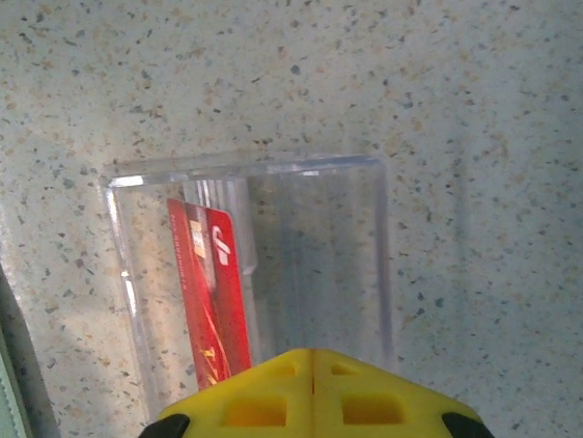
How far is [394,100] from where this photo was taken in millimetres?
150

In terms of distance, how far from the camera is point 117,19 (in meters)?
0.14

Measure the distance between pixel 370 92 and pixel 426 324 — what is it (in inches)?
3.86

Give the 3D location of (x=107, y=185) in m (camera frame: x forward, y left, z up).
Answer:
(0.147, 0.065, 0.012)

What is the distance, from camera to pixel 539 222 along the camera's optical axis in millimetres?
166

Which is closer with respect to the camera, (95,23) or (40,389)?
(95,23)

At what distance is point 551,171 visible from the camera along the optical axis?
0.533 ft

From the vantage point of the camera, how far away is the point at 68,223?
0.486 feet

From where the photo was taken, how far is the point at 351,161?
153mm

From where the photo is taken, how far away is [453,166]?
158mm

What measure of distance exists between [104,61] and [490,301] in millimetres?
177

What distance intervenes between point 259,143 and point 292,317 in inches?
2.73

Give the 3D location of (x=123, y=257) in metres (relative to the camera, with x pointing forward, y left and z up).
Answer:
(0.152, 0.062, -0.014)

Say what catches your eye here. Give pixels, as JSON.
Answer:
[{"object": "clear plastic box", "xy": [254, 267]}]

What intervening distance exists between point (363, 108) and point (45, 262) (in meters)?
0.13

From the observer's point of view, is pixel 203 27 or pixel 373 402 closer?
pixel 373 402

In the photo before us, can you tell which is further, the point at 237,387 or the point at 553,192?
the point at 553,192

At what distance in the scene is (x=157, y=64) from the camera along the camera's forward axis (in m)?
0.14
